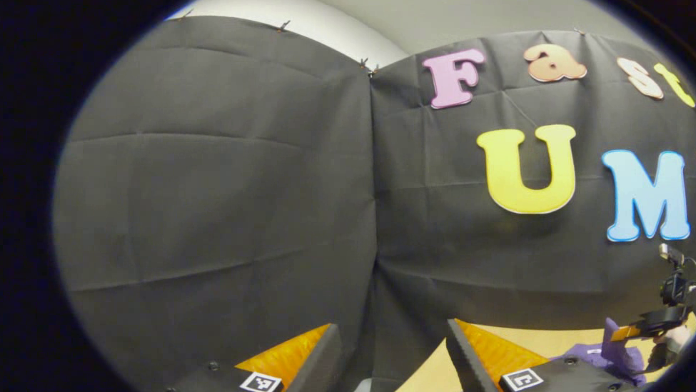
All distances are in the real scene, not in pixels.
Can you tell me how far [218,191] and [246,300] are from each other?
376 millimetres

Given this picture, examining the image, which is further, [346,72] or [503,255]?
[346,72]

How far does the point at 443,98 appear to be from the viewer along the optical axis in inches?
35.89

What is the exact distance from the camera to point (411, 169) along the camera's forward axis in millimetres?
1006

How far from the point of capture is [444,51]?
914 millimetres

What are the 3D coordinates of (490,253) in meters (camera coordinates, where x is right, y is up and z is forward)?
(0.502, -0.224, 0.671)

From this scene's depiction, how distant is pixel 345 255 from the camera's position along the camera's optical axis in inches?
36.89

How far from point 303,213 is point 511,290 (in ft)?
2.69

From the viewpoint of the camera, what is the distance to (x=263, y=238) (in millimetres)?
685

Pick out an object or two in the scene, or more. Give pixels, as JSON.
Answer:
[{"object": "purple cuff", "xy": [612, 348]}]

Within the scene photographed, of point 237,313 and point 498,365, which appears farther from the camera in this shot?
point 237,313

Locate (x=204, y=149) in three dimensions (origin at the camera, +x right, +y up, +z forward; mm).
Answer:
(-435, 167, 576)

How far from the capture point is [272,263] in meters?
0.69

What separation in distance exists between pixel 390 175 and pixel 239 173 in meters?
0.70

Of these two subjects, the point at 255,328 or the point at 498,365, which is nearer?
the point at 498,365

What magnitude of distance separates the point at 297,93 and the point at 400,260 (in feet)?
3.13

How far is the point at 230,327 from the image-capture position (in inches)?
20.19

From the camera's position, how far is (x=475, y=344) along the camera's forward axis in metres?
0.09
